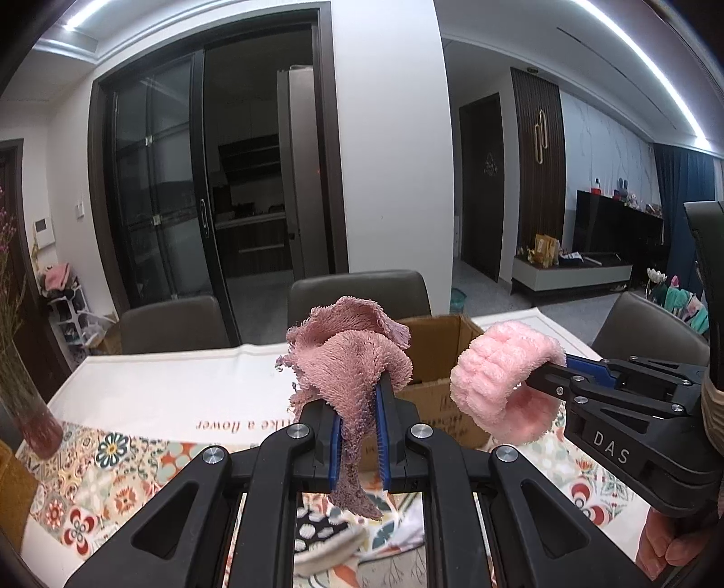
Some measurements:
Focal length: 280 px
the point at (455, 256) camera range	145.0 inches
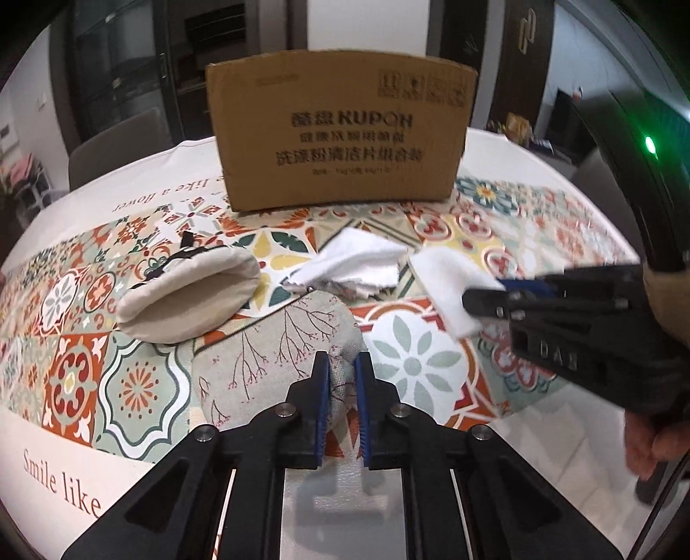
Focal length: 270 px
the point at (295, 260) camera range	8.2 inches
